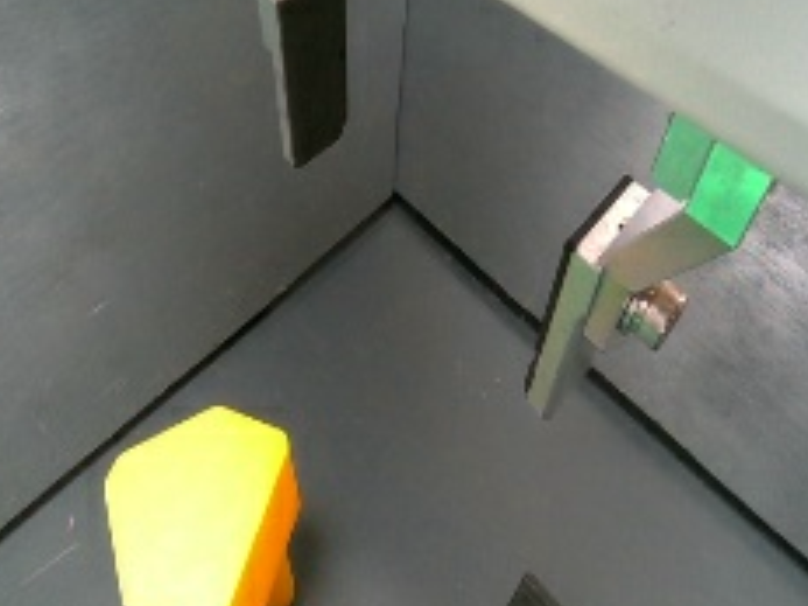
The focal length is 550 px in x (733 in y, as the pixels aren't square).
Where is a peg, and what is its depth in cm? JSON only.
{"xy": [201, 534], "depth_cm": 18.9}
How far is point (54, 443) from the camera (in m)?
0.300
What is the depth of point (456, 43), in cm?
38.5
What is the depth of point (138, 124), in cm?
31.4
